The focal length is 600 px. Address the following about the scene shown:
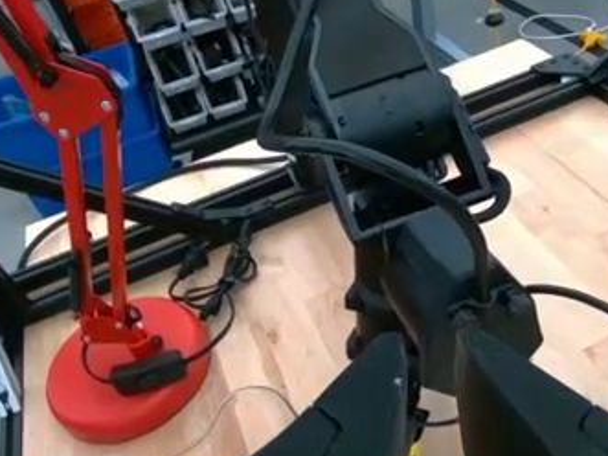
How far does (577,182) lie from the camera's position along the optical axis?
61.5cm

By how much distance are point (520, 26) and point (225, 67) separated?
1.440 m

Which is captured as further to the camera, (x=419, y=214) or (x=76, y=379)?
(x=76, y=379)

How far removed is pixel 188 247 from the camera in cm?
66.3

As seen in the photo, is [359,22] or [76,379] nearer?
[359,22]

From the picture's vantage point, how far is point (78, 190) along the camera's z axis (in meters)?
0.427

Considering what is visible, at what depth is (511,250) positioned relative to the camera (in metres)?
0.568

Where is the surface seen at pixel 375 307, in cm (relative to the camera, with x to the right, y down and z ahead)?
(4.3, 4.7, 34.7)

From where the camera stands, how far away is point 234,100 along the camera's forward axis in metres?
2.337

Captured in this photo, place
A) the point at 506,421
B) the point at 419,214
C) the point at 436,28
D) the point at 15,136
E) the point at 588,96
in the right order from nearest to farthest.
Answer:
the point at 506,421 → the point at 419,214 → the point at 588,96 → the point at 15,136 → the point at 436,28

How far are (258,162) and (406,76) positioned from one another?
0.499 metres

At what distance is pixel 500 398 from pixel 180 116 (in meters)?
2.357

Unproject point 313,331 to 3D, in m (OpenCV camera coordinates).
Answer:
(0.010, 0.097, 0.556)

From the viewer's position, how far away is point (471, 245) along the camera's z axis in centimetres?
26.2

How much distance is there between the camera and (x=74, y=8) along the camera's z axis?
2.524 metres

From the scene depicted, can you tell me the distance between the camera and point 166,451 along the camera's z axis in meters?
0.500

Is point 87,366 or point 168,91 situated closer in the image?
point 87,366

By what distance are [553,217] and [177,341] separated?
388mm

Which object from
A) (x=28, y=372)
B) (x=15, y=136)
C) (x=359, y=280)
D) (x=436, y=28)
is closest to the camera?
(x=359, y=280)

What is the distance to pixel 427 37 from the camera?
105.34 inches

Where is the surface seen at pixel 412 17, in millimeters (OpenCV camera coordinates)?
(494, -947, 2674)

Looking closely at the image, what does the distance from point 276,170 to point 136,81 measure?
1708 mm

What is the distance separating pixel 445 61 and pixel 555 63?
192.9 cm
